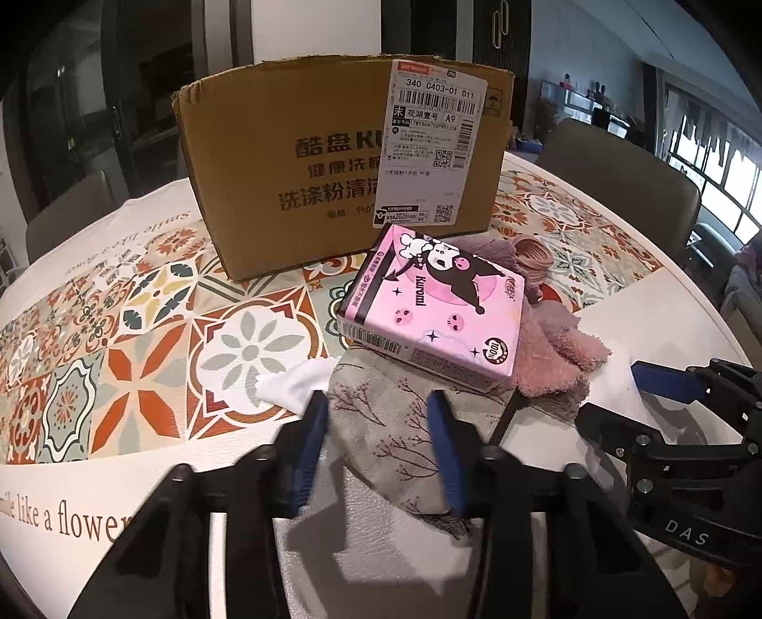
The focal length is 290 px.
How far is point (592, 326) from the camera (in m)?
0.17
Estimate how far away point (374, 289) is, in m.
0.11
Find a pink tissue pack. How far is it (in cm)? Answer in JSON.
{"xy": [431, 305], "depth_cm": 10.7}
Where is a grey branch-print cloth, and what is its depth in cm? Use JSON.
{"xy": [381, 405], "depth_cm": 11.3}
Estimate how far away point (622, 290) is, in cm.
20.0
